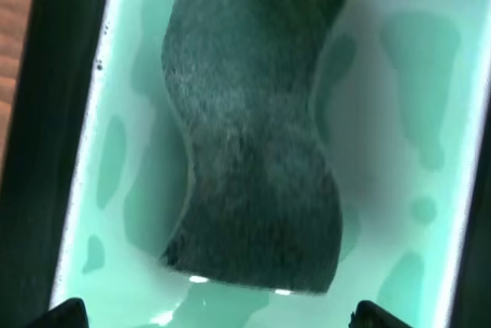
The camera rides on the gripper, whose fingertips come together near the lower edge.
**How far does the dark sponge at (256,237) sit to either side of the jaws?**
1.4 centimeters right.

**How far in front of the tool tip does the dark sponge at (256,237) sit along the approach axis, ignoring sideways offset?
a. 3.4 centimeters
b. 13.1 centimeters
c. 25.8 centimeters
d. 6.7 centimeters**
a. 3.4 centimeters

